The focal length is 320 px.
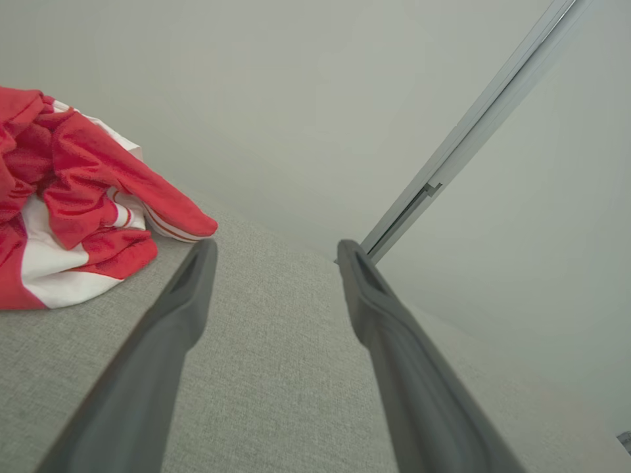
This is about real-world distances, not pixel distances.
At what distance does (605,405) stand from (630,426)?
0.17 metres

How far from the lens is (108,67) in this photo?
1.917 feet

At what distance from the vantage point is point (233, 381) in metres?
0.22

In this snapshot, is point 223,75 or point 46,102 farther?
point 223,75

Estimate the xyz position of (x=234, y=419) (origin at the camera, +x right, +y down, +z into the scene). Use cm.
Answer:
(-5.2, 11.8, 20.4)

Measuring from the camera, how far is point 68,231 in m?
0.20

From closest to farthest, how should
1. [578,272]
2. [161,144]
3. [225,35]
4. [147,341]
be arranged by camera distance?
1. [147,341]
2. [225,35]
3. [161,144]
4. [578,272]

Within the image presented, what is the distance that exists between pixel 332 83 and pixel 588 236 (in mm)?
649

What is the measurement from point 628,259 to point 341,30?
2.646ft

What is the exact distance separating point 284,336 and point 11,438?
7.41 inches

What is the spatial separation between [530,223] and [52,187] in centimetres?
82.7

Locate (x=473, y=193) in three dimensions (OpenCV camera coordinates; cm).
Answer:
(32.9, -9.0, 69.4)

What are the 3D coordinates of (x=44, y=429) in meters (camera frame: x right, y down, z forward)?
(-0.136, 0.098, 0.146)

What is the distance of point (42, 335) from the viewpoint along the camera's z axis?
17.6 cm

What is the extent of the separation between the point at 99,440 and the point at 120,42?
0.74m

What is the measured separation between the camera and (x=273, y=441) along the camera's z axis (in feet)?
0.68

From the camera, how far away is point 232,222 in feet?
1.32

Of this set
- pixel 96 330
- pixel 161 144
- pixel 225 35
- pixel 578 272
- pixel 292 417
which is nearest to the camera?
pixel 96 330

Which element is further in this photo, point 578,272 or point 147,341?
point 578,272

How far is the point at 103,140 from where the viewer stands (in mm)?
215

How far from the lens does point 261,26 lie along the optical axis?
55.4 centimetres

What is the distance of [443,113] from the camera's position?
622mm
